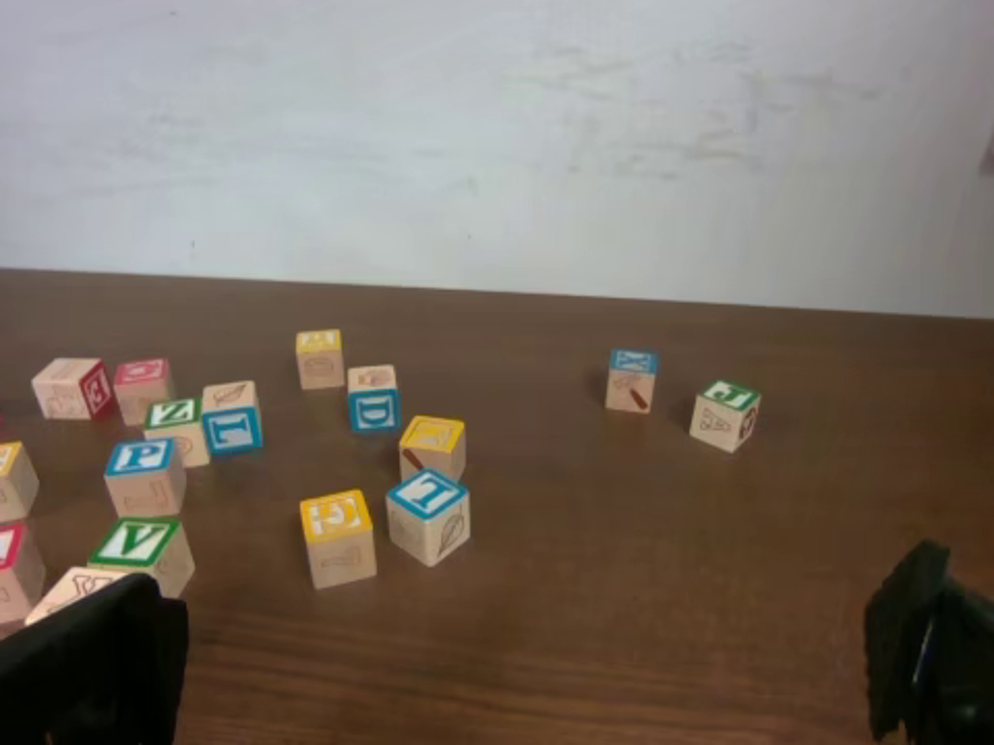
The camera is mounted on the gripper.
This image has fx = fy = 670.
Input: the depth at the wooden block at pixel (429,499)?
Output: Somewhere near 33.3 centimeters.
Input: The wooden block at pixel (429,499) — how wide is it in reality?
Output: Approximately 4.6 centimeters.
